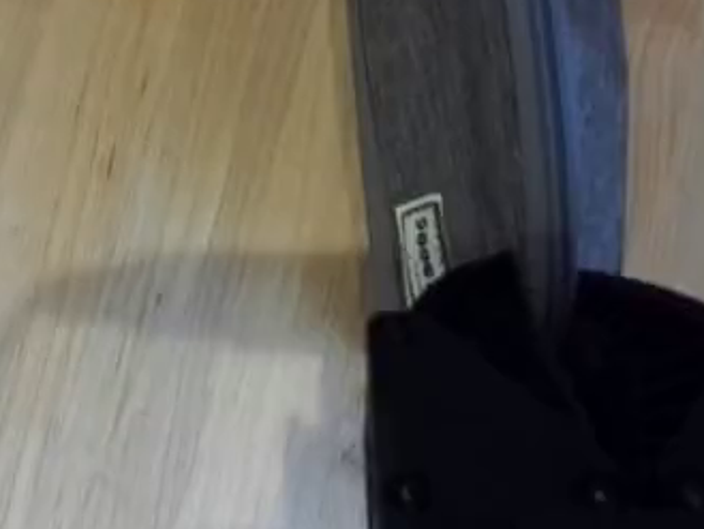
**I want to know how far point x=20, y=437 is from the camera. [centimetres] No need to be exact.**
about 26 cm

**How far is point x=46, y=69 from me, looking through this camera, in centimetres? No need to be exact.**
about 28 cm

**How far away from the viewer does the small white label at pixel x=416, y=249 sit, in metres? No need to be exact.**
about 0.22 m

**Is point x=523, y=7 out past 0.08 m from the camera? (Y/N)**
Y

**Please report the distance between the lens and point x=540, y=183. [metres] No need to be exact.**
about 0.18 m

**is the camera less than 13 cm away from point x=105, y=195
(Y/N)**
N

